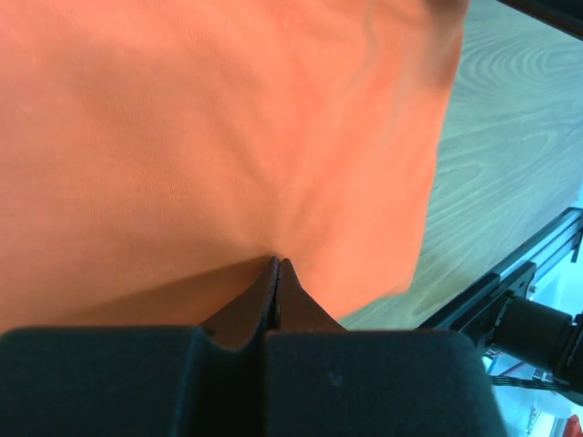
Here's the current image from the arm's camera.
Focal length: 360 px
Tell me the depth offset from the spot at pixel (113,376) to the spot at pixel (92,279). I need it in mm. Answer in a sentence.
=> From the viewpoint, the spot at pixel (92,279) is farther than the spot at pixel (113,376) by approximately 78 millimeters.
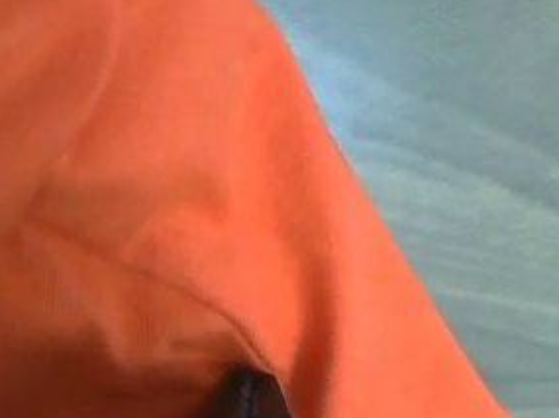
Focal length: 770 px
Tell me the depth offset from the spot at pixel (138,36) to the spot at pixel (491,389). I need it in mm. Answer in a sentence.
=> From the viewpoint, the spot at pixel (491,389) is farther than the spot at pixel (138,36) by approximately 76 millimeters.
